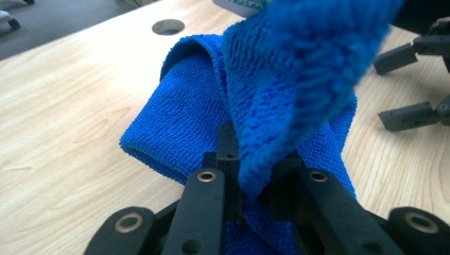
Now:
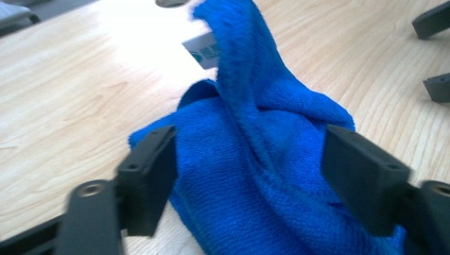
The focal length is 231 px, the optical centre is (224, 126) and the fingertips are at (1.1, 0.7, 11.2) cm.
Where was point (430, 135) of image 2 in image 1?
[382, 158]
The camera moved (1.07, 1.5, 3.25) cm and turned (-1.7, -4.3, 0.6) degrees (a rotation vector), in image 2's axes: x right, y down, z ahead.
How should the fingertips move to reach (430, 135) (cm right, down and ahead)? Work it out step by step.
Same point in image 1: (382, 158)
Lens distortion: small
With the camera's turn undone = (382, 158) rotated by (1.7, 4.3, -0.6) degrees = (409, 151)
Shift in x = 409 - 430 = -21 px
Pixels from centre = 409 - 224 = 185 px
Depth = (focal length · move right - pixels from centre · move ahead) / shift = (231 · 1.07 - 185 · 3.25) / (-21) = (247.17 - 601.25) / (-21) = -354.08 / (-21) = 16.9 cm
Right of the camera ≈ 15.3 cm
Down from the camera ≈ 0.6 cm
From the fingertips = (right, down, depth) - fingertips = (15.3, 0.6, 16.9) - (1.1, 0.7, 11.2) = (14.2, -0.1, 5.7) cm
Would the fingertips close on that exact spot? no
